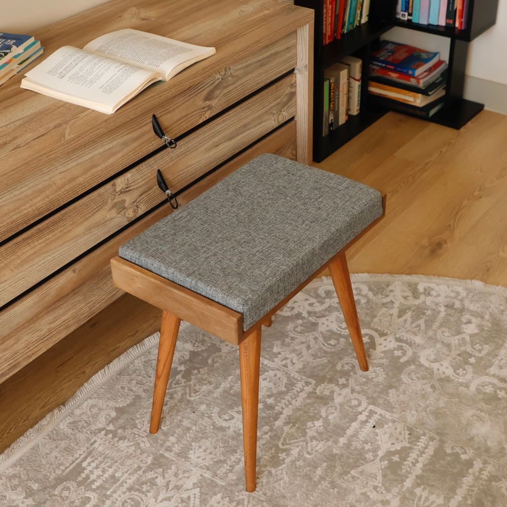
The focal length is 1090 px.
| the grey fabric cushion depth estimate (centimetres) | 184 |
| length (the grey fabric cushion) (centimetres) | 45 |
| closer to viewer the wooden stool frame vs the red book at (409,78) | wooden stool frame |
